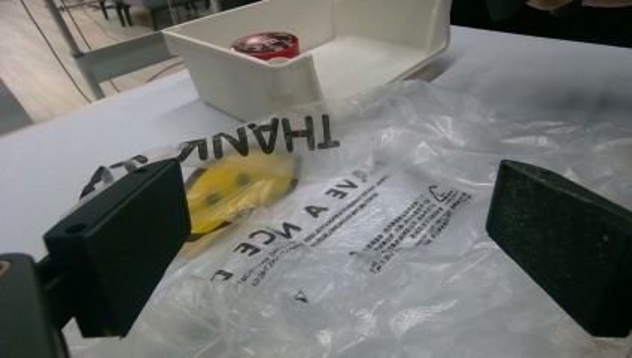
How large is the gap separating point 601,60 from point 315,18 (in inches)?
14.83

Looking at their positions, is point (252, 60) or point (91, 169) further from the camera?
point (91, 169)

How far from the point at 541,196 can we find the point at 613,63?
460mm

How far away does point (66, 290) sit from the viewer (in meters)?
0.062

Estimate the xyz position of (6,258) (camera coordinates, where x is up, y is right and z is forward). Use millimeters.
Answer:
(-15, -59, 62)

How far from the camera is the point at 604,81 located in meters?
0.361

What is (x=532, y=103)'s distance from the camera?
1.088ft

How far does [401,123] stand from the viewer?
261mm

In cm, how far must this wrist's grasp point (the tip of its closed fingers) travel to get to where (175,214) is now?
5.4

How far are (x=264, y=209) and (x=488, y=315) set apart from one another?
0.152 m

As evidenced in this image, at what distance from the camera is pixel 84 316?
65mm

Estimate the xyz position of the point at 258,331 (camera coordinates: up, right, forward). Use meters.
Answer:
(-0.061, -0.023, 0.128)

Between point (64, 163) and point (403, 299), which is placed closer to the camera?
point (403, 299)

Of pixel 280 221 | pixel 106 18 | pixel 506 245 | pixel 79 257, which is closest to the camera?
pixel 79 257

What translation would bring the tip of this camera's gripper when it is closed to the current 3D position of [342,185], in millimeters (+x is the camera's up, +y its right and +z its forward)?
(-3, 10, 139)

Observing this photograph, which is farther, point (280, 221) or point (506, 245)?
point (280, 221)

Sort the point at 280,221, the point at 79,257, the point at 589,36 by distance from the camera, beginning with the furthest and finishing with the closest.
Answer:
1. the point at 589,36
2. the point at 280,221
3. the point at 79,257

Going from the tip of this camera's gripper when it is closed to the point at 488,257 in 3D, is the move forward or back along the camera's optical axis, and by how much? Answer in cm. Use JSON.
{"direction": "forward", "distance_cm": 1.9}

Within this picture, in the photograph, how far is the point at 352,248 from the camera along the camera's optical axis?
20.4 centimetres

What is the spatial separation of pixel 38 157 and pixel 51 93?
2222mm

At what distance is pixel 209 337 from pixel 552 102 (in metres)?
0.378

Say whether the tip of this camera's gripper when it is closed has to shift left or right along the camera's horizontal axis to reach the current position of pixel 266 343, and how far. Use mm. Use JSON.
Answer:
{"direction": "left", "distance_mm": 29}

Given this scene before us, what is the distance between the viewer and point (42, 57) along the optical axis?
2.525 meters

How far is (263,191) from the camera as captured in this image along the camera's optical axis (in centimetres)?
23.5

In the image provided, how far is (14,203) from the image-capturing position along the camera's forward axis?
0.861 feet

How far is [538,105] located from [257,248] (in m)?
0.317

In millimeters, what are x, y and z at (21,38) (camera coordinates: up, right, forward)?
(1302, -2716, 2970)
